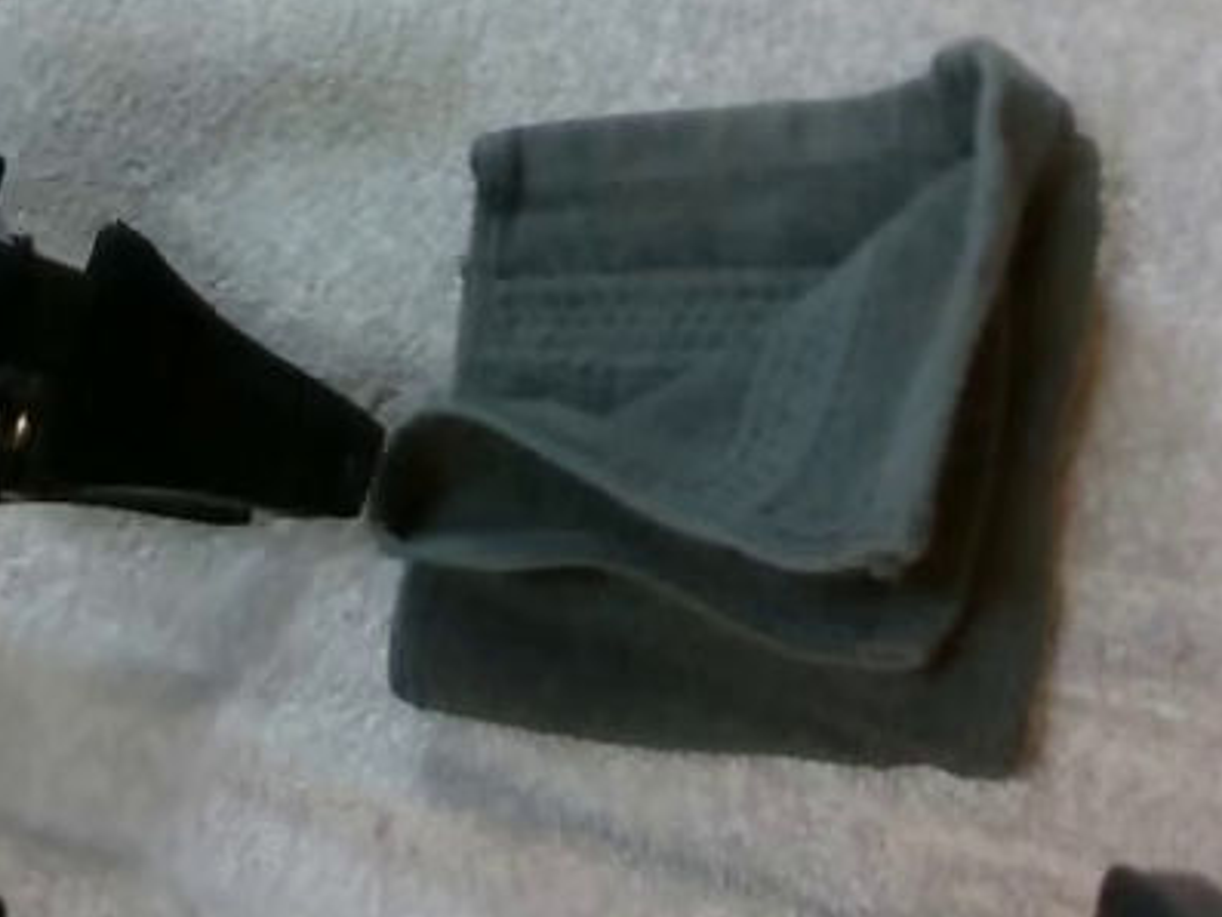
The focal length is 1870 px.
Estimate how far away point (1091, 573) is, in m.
0.387
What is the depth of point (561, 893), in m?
0.414
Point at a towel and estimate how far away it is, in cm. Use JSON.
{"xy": [724, 496], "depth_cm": 40.6}
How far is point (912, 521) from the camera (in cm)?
37.3
